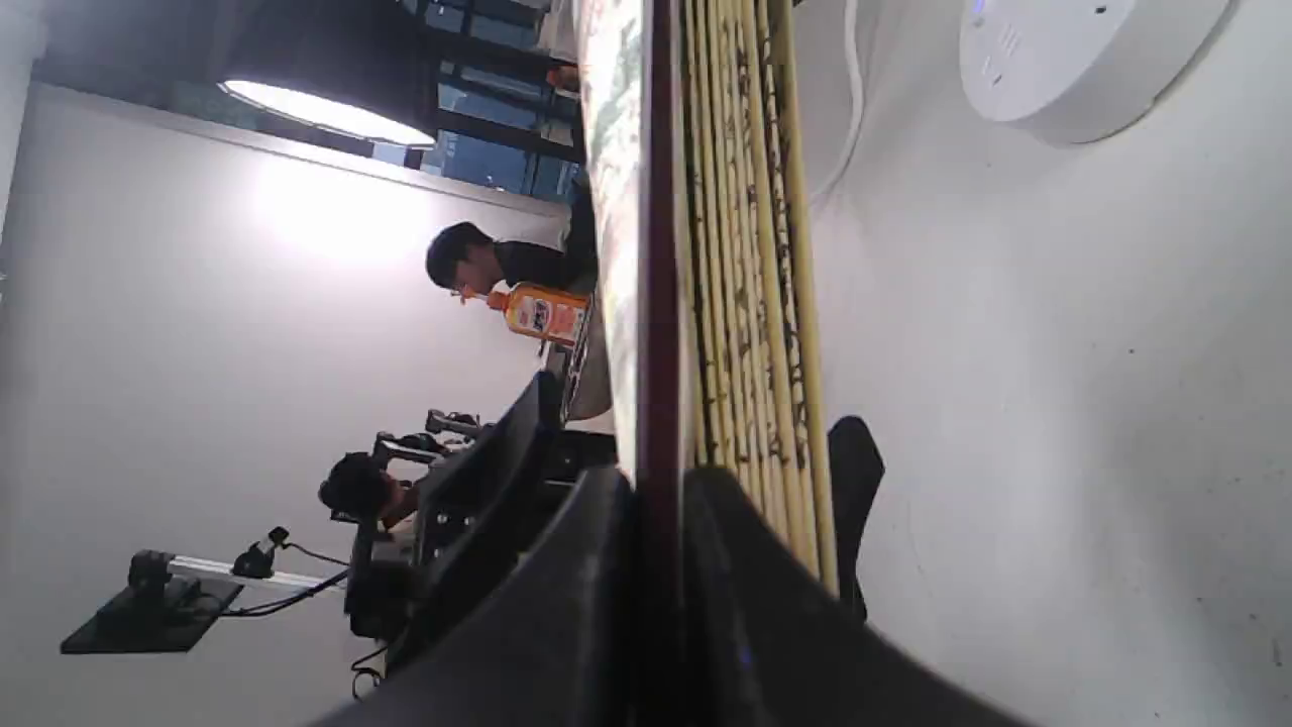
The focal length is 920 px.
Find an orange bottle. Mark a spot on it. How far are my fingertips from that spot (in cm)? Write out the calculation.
Where the fingertips would meet: at (657, 538), depth: about 12.1 cm
Orange bottle: at (545, 311), depth: about 185.5 cm
Ahead = object depth - fingertip depth = 185.5 - 12.1 = 173.4 cm
Right of the fingertips: about -22.4 cm
Down from the fingertips: about -3.5 cm
Total distance = sqrt(ahead^2 + right^2 + down^2) = sqrt(173.4^2 + (-22.4)^2 + (-3.5)^2) = 174.9 cm
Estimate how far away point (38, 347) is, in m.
3.240
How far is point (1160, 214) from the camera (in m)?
0.302
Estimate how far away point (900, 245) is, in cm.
50.1
